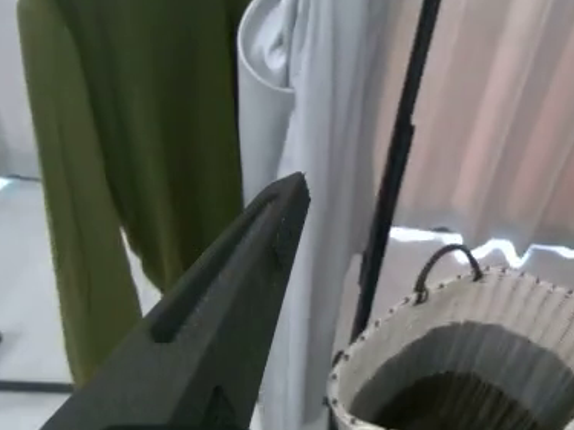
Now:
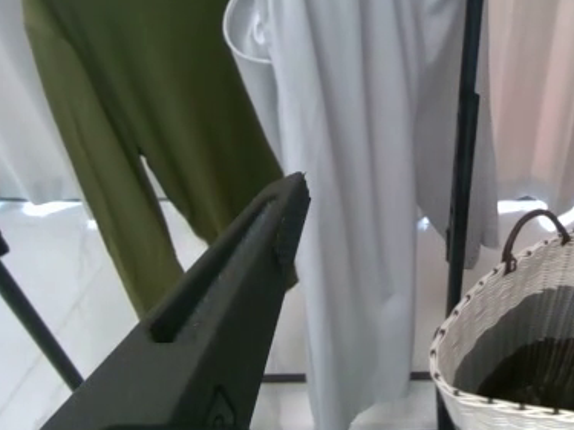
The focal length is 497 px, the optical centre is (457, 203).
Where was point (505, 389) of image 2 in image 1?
[401, 420]
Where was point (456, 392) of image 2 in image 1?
[353, 420]
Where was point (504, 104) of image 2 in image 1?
[433, 136]
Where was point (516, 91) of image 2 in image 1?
[447, 124]
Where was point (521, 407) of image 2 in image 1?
out of view
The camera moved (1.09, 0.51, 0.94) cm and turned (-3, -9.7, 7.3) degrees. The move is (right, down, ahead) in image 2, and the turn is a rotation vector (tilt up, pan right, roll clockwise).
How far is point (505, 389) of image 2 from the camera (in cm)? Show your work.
In image 1: (401, 420)
Lens distortion: small
Without the rotation = (401, 420) rotated by (3, 9.7, -7.3) degrees = (511, 390)
Parallax in x = 511 - 505 = 6 px, too small to triangulate
Depth by eye ~ 100.1 cm
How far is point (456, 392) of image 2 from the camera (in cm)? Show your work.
In image 1: (353, 420)
Lens distortion: small
Without the rotation = (353, 420) rotated by (3, 9.7, -7.3) degrees = (465, 392)
Parallax in x = 465 - 456 = 9 px, too small to triangulate
Depth by eye ~ 63.1 cm
